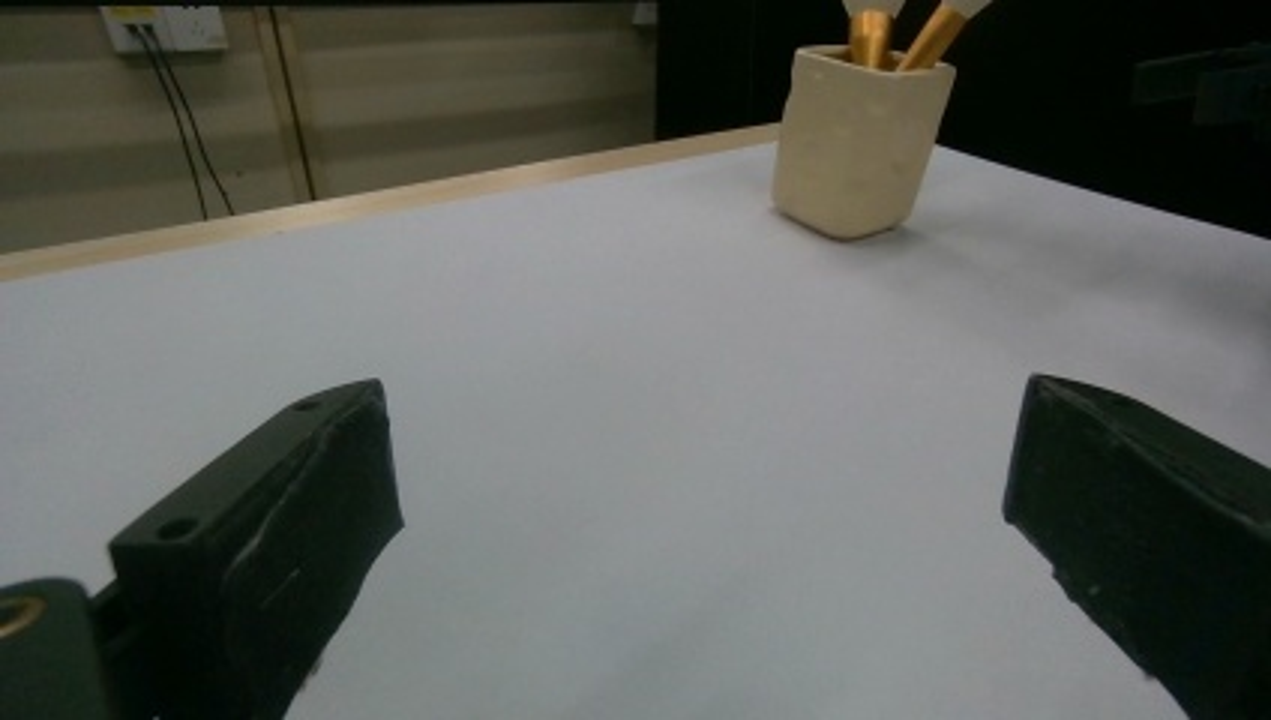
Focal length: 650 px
Input: Would a ruler show the cup @ x=861, y=115 as wider than 4 centimeters?
Output: yes
Input: How much distance lies between the cup @ x=861, y=115 and the makeup brush @ x=912, y=64, point to point?
Output: 6.2 centimeters
